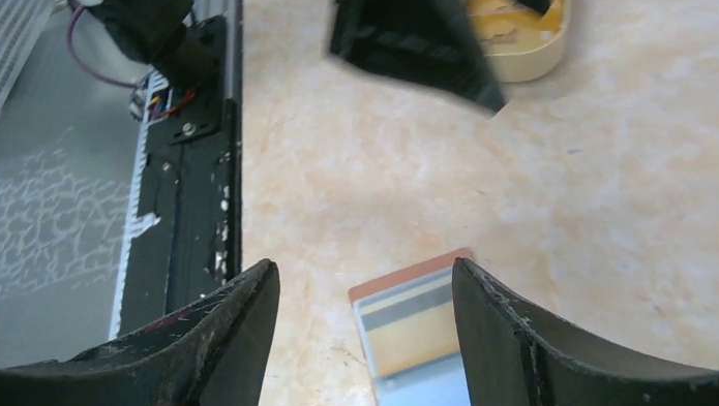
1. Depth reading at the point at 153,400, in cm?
6.5 centimeters
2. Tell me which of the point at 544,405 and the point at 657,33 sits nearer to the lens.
the point at 544,405
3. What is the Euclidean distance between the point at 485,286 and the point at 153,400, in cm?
8.0 centimeters
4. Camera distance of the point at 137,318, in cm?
43.1 centimeters
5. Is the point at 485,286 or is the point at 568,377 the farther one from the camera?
the point at 485,286
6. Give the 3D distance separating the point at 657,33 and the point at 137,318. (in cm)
54.2 centimeters
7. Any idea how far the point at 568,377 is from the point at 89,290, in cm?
51.6 centimeters
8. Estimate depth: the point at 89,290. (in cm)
47.0 centimeters
